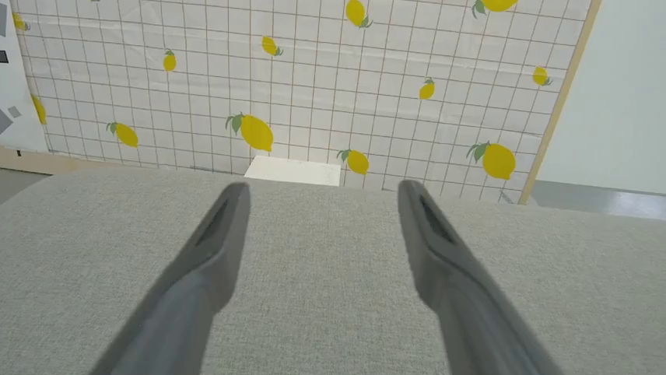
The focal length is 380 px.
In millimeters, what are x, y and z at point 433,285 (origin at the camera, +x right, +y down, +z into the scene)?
(21, 21, 84)

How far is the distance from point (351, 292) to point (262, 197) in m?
0.15

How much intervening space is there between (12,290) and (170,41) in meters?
0.69

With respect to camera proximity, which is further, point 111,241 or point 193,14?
point 193,14

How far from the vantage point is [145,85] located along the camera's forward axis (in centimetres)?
85.6

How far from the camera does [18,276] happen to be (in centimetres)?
26.7

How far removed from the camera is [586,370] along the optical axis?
0.805 ft

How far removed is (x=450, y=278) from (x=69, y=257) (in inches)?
12.38

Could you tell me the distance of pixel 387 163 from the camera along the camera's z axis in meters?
0.93

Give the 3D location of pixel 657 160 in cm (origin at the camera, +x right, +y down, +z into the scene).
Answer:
(91.3, -7.6, 109.6)

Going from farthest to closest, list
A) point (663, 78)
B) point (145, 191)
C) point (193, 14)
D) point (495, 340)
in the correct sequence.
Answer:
point (663, 78), point (193, 14), point (145, 191), point (495, 340)

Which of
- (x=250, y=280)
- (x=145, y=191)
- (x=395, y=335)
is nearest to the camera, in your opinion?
(x=395, y=335)

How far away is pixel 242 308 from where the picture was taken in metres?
0.26

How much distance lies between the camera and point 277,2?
75.8cm

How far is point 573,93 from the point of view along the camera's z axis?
1005mm

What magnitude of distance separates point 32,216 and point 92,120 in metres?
0.68

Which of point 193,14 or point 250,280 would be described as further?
point 193,14

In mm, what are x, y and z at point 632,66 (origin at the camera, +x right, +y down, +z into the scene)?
(754, -306, 969)

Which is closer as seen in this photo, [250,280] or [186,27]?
[250,280]

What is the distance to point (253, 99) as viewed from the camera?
2.841ft

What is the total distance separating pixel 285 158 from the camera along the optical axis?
0.94 metres

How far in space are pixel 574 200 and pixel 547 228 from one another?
0.92m

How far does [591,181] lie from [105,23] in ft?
4.42
